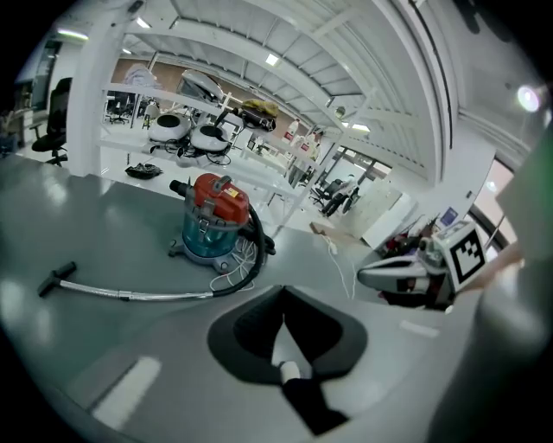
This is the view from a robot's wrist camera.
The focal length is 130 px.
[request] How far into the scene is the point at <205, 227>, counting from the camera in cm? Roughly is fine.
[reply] 50
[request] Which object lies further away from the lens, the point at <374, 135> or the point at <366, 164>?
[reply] point at <366, 164>
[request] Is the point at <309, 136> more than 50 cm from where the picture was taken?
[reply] yes
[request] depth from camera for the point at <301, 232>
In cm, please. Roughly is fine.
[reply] 159
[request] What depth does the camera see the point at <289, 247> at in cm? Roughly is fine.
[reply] 122
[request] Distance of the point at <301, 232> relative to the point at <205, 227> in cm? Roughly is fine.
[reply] 124
